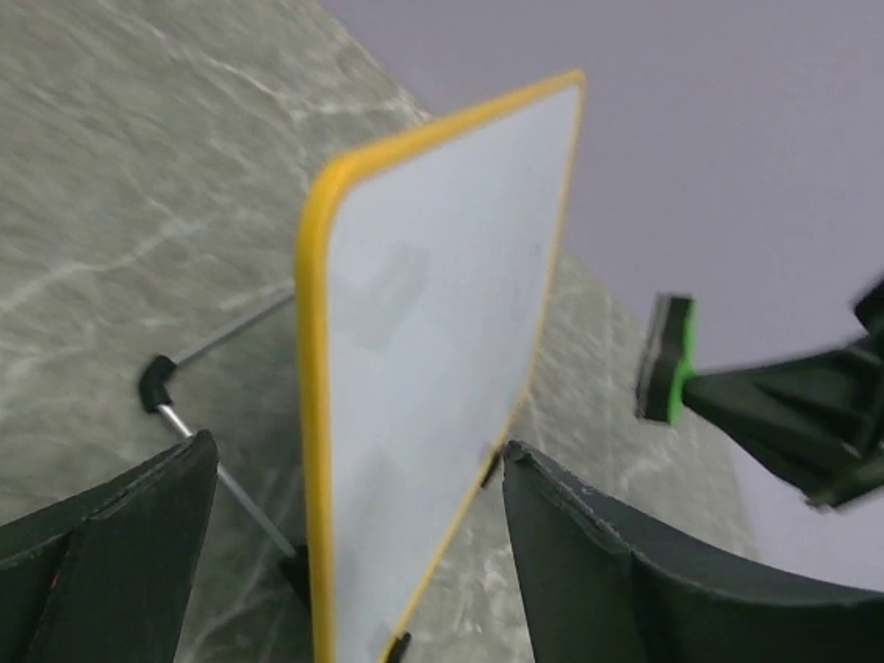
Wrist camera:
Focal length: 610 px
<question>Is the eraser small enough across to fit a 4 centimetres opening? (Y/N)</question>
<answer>Y.</answer>
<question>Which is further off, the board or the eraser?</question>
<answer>The eraser.</answer>
